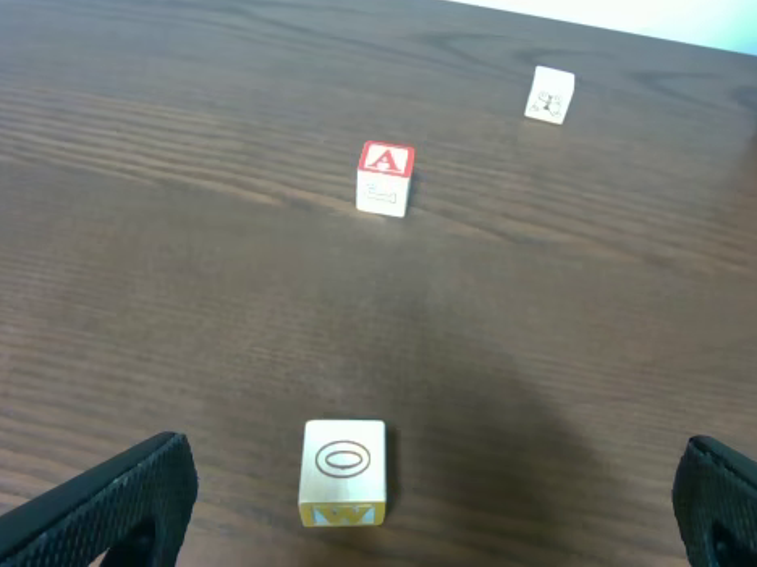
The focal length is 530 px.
The pale block at 385,162 is positioned to the gripper's left.
The axial distance from the jaws to the pale block at 385,162 is 0.225 meters.
